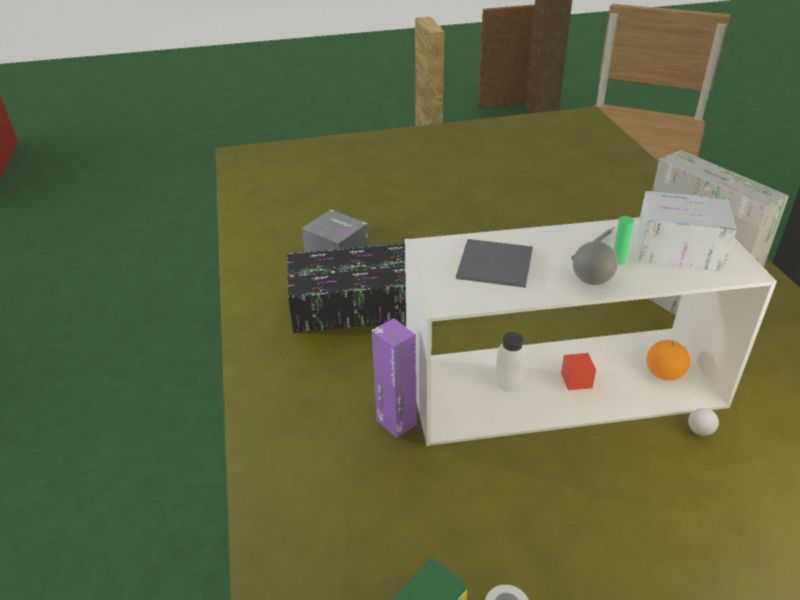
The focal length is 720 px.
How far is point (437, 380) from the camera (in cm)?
113.0
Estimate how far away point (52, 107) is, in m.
4.19
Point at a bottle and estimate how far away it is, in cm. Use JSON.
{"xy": [510, 363], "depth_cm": 107.2}
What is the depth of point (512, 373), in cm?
108.3
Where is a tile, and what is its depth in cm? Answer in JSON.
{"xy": [495, 263], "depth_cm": 97.1}
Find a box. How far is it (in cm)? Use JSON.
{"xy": [334, 233], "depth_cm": 135.9}
